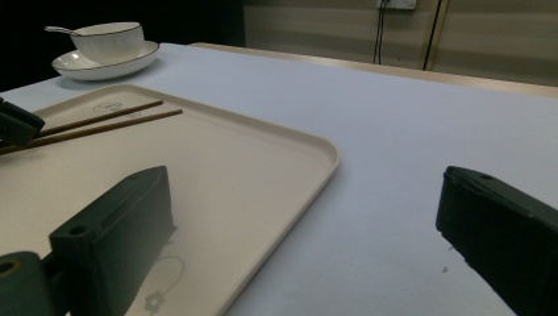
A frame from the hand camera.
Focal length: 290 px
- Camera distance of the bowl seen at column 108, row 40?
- 18.0 inches.
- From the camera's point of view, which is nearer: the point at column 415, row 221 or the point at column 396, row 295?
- The point at column 396, row 295.
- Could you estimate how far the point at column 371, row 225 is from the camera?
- 7.7 inches.
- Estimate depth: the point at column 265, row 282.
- 6.6 inches.
